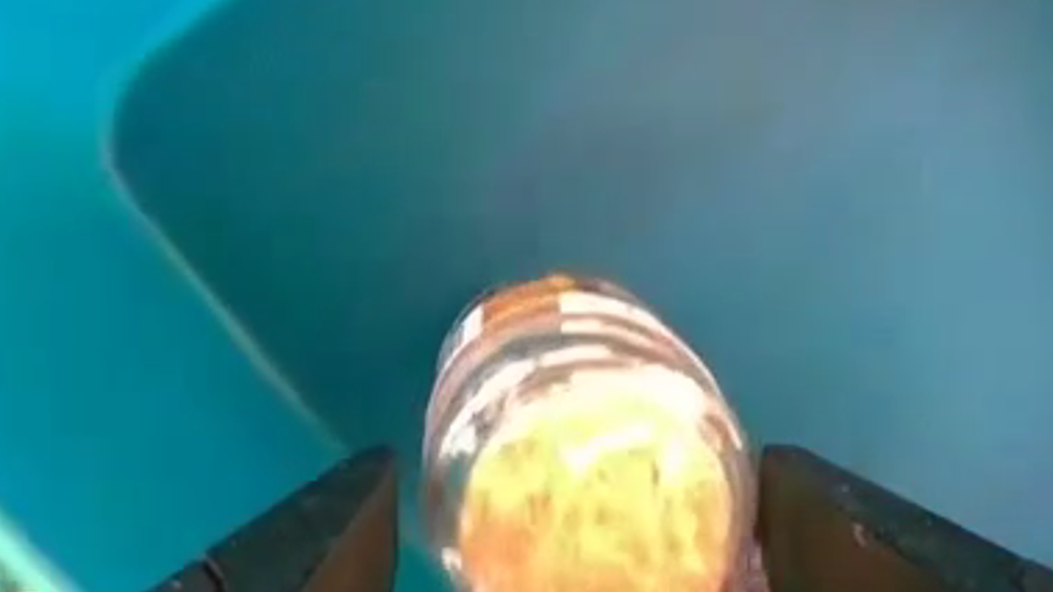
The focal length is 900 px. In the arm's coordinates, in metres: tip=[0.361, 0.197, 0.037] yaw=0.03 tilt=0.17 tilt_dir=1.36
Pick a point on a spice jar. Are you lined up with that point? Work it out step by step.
Spice jar: pixel (590, 471)
Spot straight below the gripper: (585, 479)
Error right in the picture: about -0.001 m
Error up in the picture: about 0.007 m
Picture right, in the arm's axes = (cos(yaw), sin(yaw)) = (cos(0.03), sin(0.03)) = (1.000, 0.030)
Picture up, in the arm's axes = (-sin(yaw), cos(yaw)) = (-0.030, 1.000)
Move = error right * picture right + error up * picture up = -0.001 * (1.000, 0.030) + 0.007 * (-0.030, 1.000) = (-0.001, 0.007) m
Goal = tip + move = (0.361, 0.197) + (-0.001, 0.007) = (0.360, 0.204) m
Distance to move = sqrt((-0.001)^2 + 0.007^2) = 0.007 m
Lined up (within 0.02 m)? 0.007 < 0.02, so yes
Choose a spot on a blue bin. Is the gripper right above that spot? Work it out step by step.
Blue bin: pixel (170, 87)
Spot straight below the gripper: (585, 479)
Error right in the picture: about -0.062 m
Error up in the picture: about 0.050 m
Picture right, in the arm's axes = (cos(yaw), sin(yaw)) = (cos(0.03), sin(0.03)) = (1.000, 0.030)
Picture up, in the arm's axes = (-sin(yaw), cos(yaw)) = (-0.030, 1.000)
Move = error right * picture right + error up * picture up = -0.062 * (1.000, 0.030) + 0.050 * (-0.030, 1.000) = (-0.064, 0.048) m
Goal = tip + move = (0.361, 0.197) + (-0.064, 0.048) = (0.297, 0.245) m
Distance to move = sqrt((-0.064)^2 + 0.048^2) = 0.080 m
Lined up (within 0.02 m)? 0.080 >= 0.02, so no
